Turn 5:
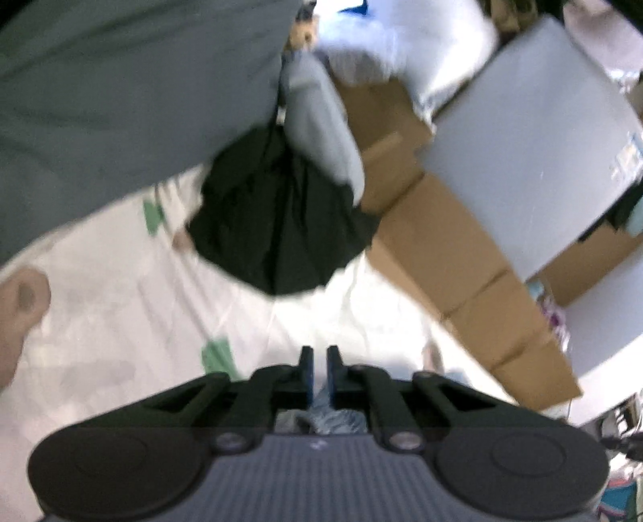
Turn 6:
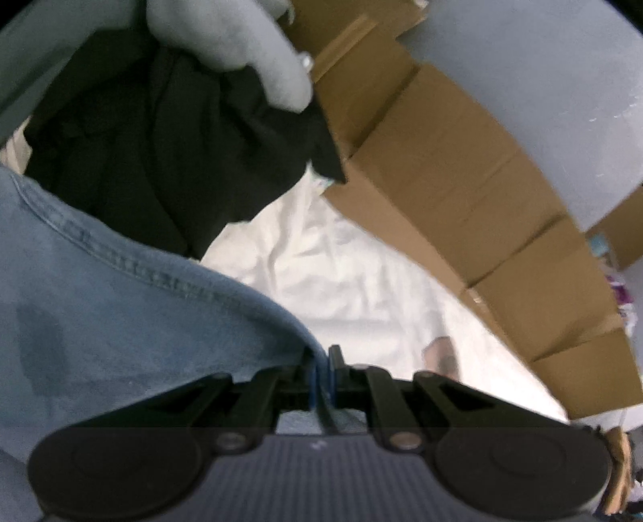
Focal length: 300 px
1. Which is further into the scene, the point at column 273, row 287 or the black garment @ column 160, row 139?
the point at column 273, row 287
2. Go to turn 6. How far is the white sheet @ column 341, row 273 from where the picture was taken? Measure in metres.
0.29 m
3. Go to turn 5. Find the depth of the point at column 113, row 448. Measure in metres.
0.05 m
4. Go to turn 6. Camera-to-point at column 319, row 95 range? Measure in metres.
0.42 m
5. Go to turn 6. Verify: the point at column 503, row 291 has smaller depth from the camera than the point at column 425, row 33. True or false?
false
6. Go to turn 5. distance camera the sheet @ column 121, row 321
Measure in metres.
0.24 m
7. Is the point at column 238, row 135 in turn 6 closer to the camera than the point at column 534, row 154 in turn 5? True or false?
true
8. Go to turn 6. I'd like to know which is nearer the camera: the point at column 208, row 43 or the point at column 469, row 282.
the point at column 208, row 43
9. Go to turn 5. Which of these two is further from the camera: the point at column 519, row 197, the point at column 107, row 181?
the point at column 519, row 197
